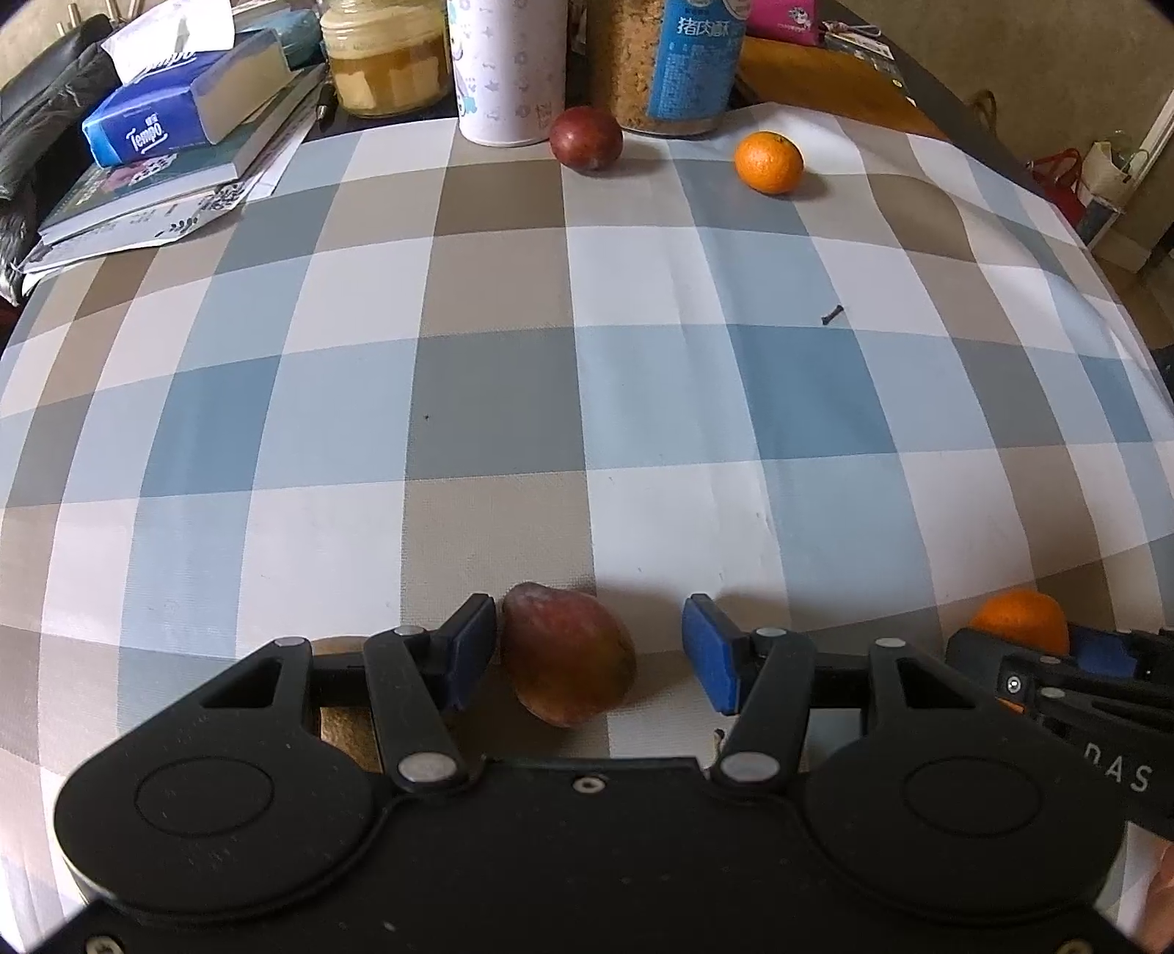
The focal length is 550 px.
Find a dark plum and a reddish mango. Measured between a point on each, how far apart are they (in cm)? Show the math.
Dark plum: at (585, 139), depth ~ 24.1 cm
Reddish mango: at (569, 661), depth ~ 13.4 cm
Difference across the image ~ 21.9 cm
Depth difference = 24.1 - 13.4 = 10.7 cm
Distance = sqrt(difference across the image**2 + depth difference**2) = sqrt(21.9**2 + 10.7**2) = 24.4 cm
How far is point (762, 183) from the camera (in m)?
0.256
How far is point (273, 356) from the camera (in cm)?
20.6
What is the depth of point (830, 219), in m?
0.262
